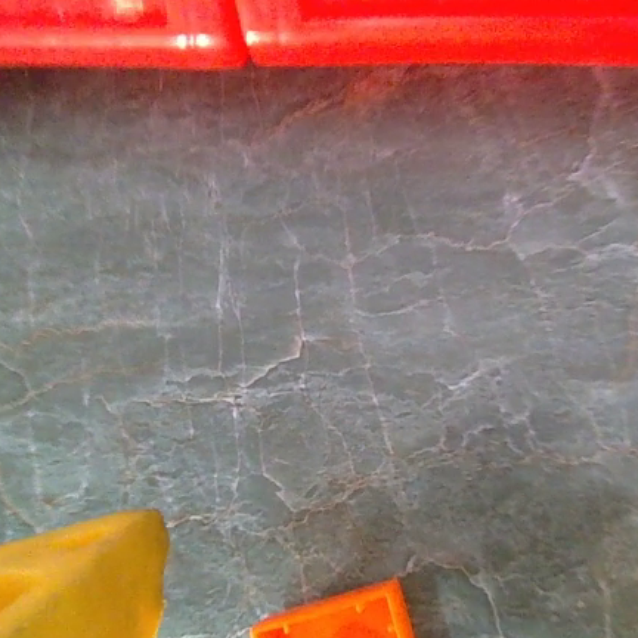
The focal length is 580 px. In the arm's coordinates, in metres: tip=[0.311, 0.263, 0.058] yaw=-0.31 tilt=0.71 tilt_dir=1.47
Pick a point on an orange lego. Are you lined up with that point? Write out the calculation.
Orange lego: pixel (356, 635)
Going straight down, the gripper lands at: (439, 515)
Offset right in the image ≈ -0.016 m
Offset up in the image ≈ -0.024 m
Image right, in the arm's axes = (cos(yaw), sin(yaw)) = (cos(-0.31), sin(-0.31)) = (0.952, -0.305)
Image up, in the arm's axes = (-sin(yaw), cos(yaw)) = (0.305, 0.952)
Move = offset right × image right + offset up × image up = -0.016 × (0.952, -0.305) + (-0.024) × (0.305, 0.952) = (-0.023, -0.018) m
New position = tip + move = (0.311, 0.263) + (-0.023, -0.018) = (0.288, 0.245) m
Length of the move = √((-0.023)² + (-0.018)²) = 0.029 m
Lined up (within 0.02 m)? 0.029 ≥ 0.02, so no
